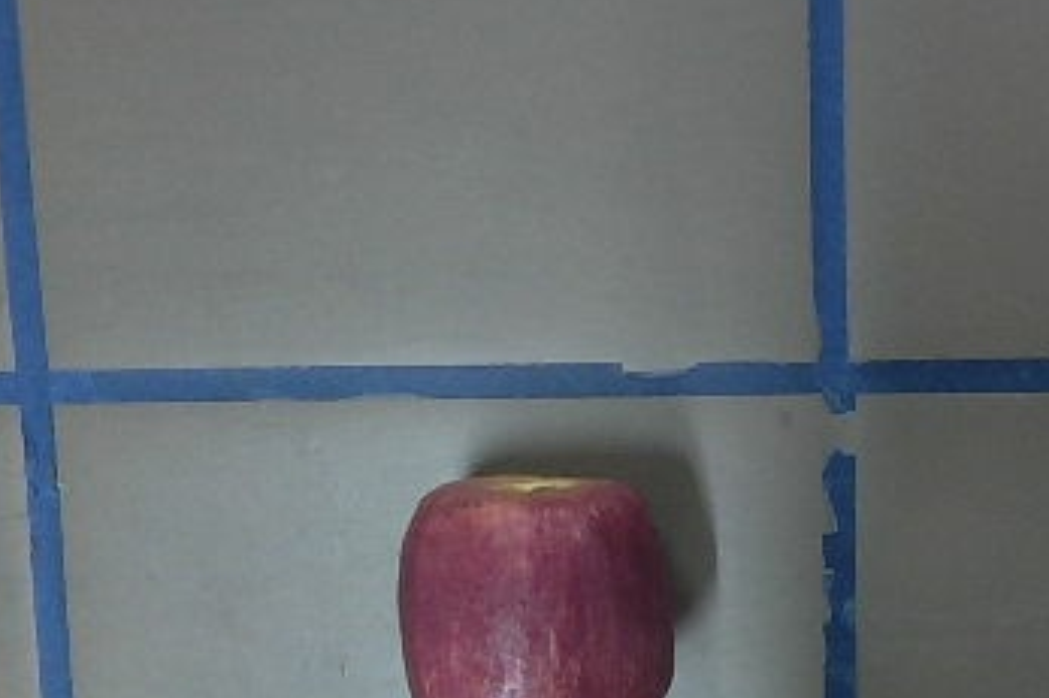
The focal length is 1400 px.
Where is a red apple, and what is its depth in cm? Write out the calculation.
Pixel: (533, 590)
Opposite edges: (400, 610), (672, 610)
Apparent size = 672 - 400 = 272 px
Physical size ≈ 7.2 cm
Distance from the camera = focal length × physical size / apparent size = 1400 × 7.2 / 272 = 37.1 cm
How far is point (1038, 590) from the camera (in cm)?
41.9
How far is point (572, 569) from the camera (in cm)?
35.4
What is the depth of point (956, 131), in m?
0.401
